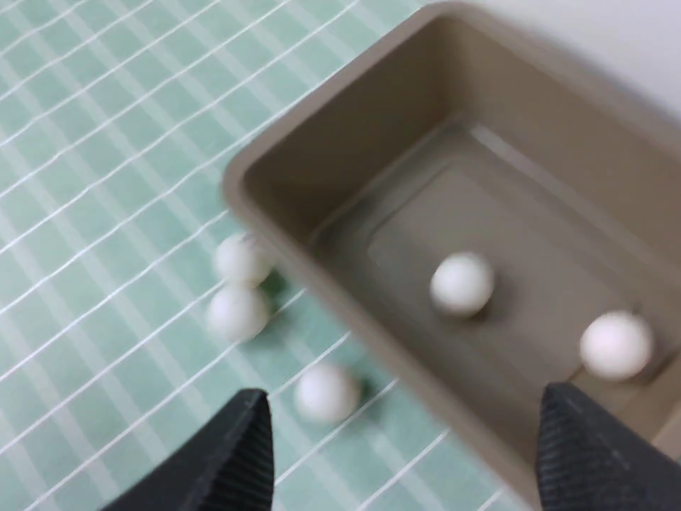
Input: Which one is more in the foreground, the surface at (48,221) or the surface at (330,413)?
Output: surface at (330,413)
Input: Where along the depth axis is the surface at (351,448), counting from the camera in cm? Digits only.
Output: 41.8
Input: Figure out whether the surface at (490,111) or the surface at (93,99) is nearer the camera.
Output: surface at (490,111)
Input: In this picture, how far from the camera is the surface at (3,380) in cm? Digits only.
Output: 48.2
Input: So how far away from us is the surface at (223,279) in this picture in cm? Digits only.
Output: 48.9
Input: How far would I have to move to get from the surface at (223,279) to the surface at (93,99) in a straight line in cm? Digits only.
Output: 22.7
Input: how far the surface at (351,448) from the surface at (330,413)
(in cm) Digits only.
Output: 3.4
